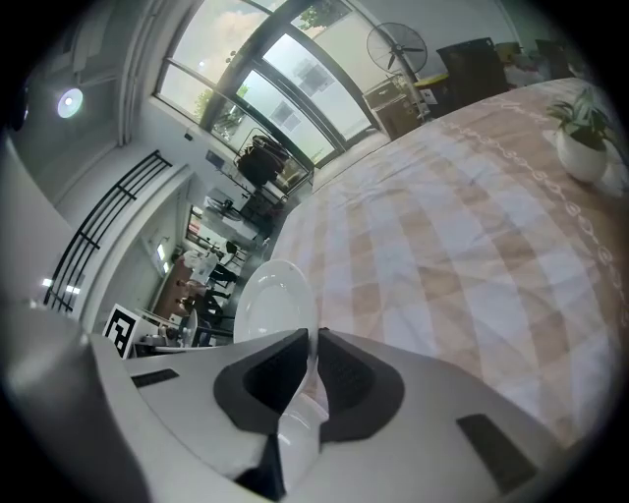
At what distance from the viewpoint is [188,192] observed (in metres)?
3.269

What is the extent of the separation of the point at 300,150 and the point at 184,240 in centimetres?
577.5

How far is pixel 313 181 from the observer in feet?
9.345

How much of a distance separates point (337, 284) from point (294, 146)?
3318mm

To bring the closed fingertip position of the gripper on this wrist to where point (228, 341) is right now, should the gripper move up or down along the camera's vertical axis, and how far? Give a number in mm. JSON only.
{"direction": "down", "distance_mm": 1309}

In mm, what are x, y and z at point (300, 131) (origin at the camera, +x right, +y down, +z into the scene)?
(-287, -2397, 2337)

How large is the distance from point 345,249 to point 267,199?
140.45 inches

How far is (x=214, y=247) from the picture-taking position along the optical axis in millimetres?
5183

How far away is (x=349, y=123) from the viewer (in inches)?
84.30

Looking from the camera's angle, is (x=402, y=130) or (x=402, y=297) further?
(x=402, y=130)

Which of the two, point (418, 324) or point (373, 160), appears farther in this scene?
point (373, 160)

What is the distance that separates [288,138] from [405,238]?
10.886ft

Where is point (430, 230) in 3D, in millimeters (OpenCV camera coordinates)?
(116, -26, 125)

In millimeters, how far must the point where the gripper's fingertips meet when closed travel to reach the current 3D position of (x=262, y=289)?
80

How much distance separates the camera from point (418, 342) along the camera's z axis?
0.297 ft

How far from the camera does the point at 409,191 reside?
16.7 cm

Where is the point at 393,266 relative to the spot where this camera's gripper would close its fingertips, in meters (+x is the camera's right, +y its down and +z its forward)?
(0.086, -0.042, 0.032)

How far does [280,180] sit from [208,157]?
176.3cm

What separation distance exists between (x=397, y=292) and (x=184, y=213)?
248.38 inches

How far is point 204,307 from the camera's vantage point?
2.409m

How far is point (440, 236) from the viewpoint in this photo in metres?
0.115

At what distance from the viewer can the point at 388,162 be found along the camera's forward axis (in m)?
0.228

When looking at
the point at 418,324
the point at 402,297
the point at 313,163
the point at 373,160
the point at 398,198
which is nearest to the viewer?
the point at 418,324

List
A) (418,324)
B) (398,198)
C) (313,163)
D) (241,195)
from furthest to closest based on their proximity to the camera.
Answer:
(241,195)
(313,163)
(398,198)
(418,324)

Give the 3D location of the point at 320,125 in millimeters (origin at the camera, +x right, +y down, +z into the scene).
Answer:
(105, -2425, 2216)

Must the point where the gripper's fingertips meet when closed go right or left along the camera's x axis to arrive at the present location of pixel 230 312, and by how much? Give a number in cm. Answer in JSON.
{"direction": "left", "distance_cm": 165.9}

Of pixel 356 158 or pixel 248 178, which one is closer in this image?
pixel 356 158
